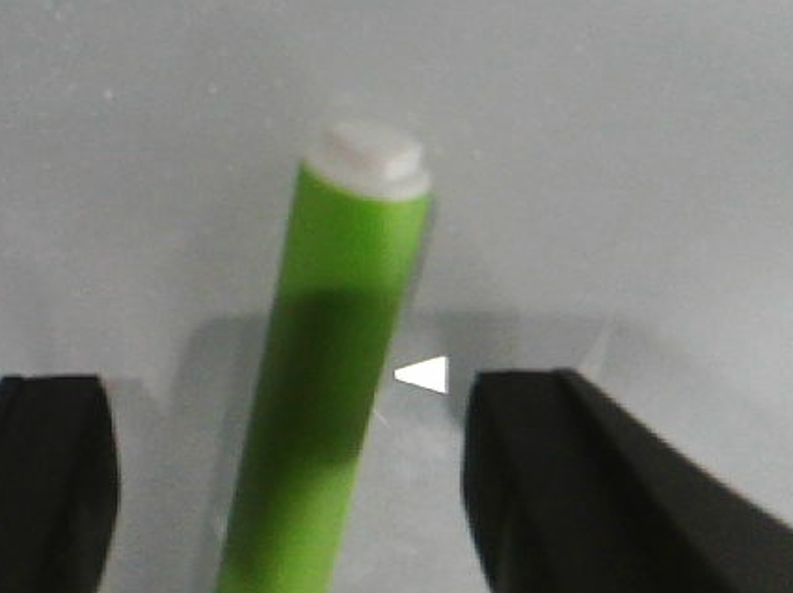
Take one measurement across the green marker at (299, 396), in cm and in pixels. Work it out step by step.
True span: about 1.4 cm
Endpoints: (257, 388), (369, 411)
Span in pixels = sqrt((369 - 257)^2 + (411 - 388)^2) = 114 px
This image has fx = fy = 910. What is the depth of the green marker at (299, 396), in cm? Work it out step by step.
Depth = focal length * true span / span in pixels = 910 * 1.4 / 114 = 11.2 cm
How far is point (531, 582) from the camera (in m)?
0.085
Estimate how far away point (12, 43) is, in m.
0.110
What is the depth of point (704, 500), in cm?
8.1
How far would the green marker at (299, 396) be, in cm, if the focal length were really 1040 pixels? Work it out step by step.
Depth = focal length * true span / span in pixels = 1040 * 1.4 / 114 = 12.8 cm
